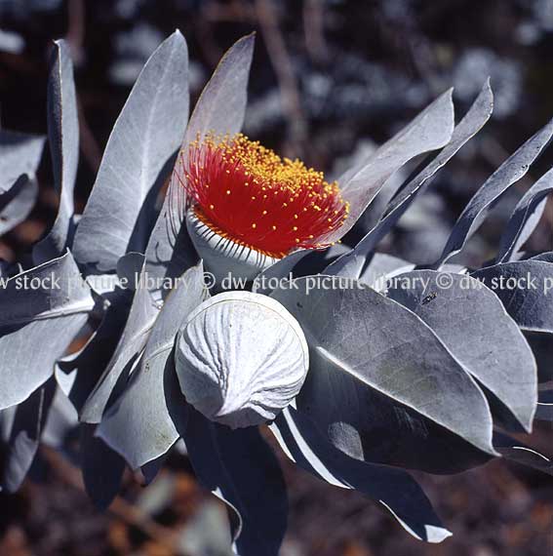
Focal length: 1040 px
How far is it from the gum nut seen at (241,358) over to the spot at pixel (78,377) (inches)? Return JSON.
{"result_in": 3.1}
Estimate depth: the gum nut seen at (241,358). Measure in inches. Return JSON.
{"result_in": 12.6}
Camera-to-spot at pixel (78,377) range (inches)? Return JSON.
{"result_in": 14.6}
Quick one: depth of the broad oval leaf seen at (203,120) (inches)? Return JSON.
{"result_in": 14.9}
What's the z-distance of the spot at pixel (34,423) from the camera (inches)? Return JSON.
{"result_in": 15.9}
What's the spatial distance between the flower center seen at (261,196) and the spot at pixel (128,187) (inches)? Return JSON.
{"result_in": 2.0}
